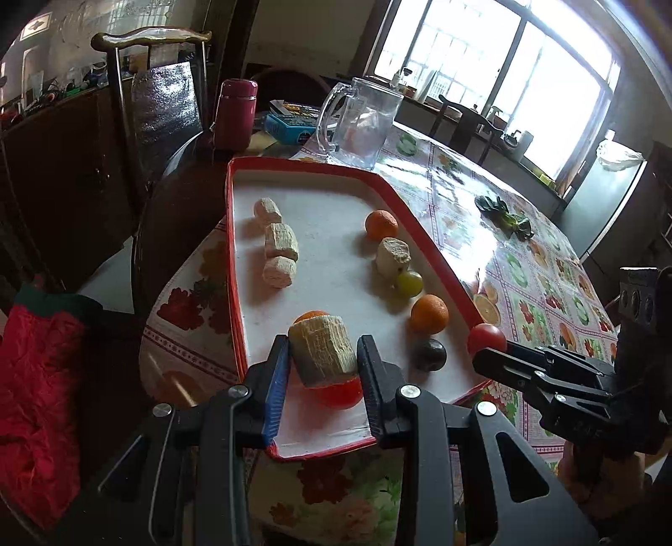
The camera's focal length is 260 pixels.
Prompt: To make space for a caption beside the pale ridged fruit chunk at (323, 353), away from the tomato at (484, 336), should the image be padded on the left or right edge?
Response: Left

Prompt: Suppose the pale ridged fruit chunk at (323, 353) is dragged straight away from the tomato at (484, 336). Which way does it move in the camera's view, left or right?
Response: Left

